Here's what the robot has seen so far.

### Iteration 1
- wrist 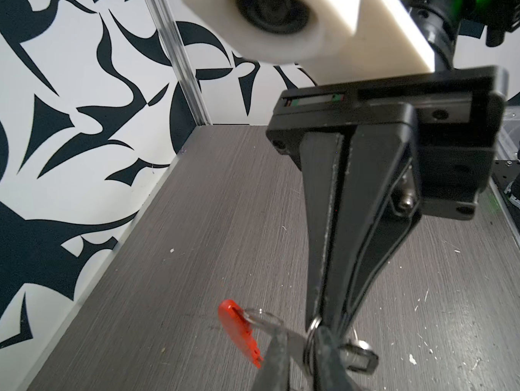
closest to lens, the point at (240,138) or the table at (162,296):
The table at (162,296)
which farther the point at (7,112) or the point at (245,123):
The point at (245,123)
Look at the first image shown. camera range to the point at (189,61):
29.2 inches
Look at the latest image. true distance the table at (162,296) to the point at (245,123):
21.5 inches

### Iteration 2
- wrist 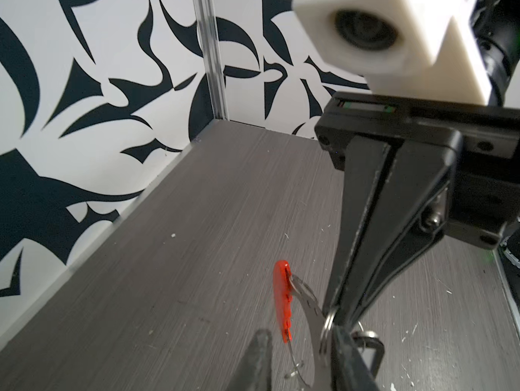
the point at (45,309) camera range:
17.0 inches
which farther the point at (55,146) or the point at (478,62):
The point at (55,146)
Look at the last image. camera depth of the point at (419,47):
2.3 inches
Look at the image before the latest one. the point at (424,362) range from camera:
11.7 inches
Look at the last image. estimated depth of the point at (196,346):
14.7 inches
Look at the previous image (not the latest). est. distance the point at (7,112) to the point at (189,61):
16.9 inches
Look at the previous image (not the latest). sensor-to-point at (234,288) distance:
16.9 inches
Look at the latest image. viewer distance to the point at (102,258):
19.1 inches
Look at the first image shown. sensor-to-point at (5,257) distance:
16.4 inches
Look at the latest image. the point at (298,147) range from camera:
27.2 inches
